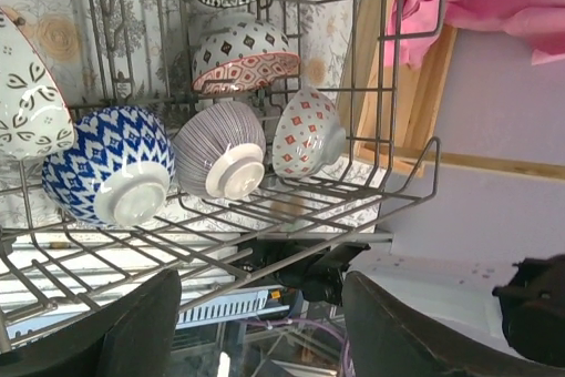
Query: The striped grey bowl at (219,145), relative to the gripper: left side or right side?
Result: Left for the striped grey bowl at (219,145).
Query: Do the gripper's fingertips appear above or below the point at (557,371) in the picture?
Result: The gripper's fingertips appear above the point at (557,371) in the picture.
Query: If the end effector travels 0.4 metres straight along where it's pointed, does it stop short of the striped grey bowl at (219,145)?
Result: no
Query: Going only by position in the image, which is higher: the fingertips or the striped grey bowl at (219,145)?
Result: In the image, the striped grey bowl at (219,145) appears higher than the fingertips.
